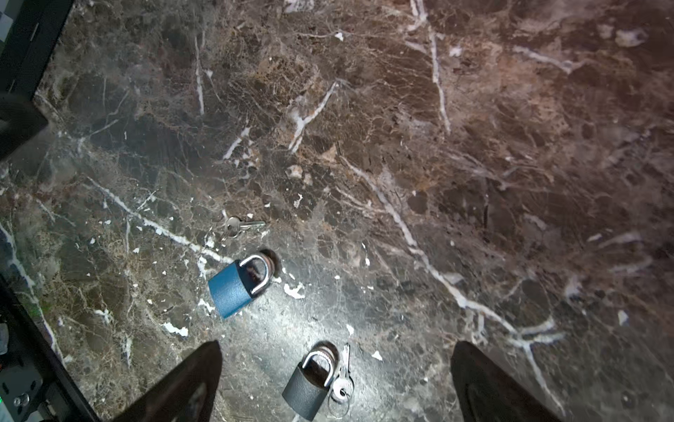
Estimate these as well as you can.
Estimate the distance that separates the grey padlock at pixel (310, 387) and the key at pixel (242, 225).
around 5.6 inches
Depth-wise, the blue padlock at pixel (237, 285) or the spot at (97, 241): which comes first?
the blue padlock at pixel (237, 285)
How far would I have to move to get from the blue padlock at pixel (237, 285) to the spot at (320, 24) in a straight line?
around 9.4 inches
